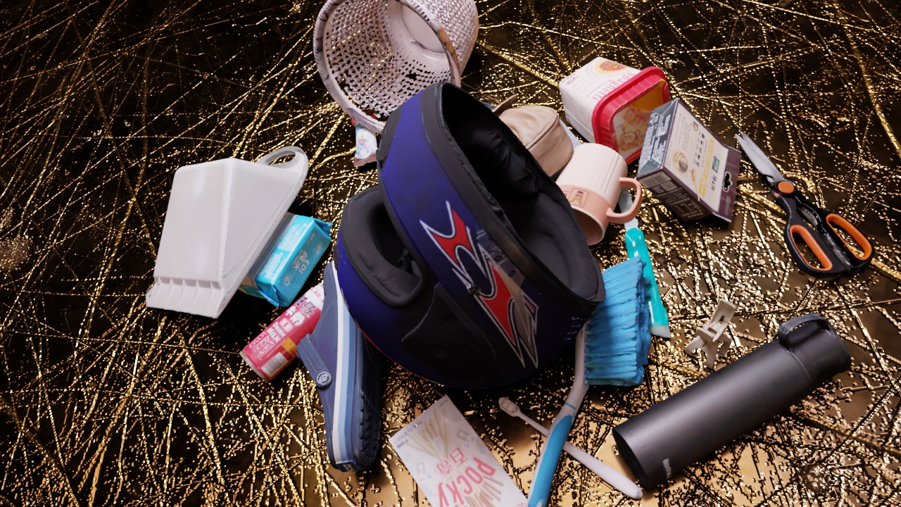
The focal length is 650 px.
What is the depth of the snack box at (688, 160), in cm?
80.5
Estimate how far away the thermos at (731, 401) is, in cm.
65.9
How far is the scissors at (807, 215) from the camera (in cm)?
78.8
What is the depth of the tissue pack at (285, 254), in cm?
88.7
